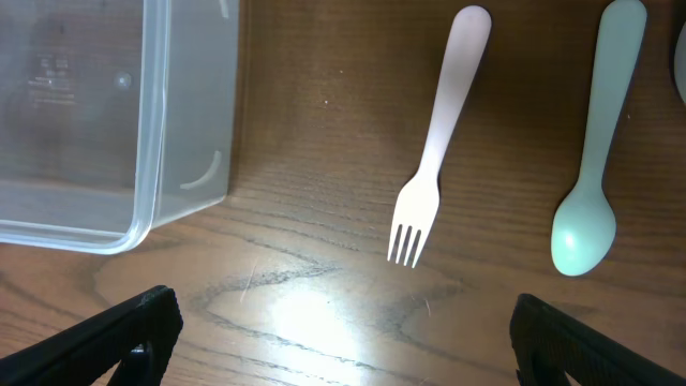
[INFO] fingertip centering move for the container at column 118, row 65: left 157mm; up 51mm
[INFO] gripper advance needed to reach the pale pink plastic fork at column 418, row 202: 126mm
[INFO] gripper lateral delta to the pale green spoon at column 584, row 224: right 142mm
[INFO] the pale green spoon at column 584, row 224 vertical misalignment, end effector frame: down 30mm
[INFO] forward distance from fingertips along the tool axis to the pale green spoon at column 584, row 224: 104mm
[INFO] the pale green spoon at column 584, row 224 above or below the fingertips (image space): above
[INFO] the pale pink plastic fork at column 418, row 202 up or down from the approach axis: down
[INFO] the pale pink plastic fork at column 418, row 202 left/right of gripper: right
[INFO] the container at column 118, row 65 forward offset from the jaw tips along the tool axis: 184mm
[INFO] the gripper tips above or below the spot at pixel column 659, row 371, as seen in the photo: above
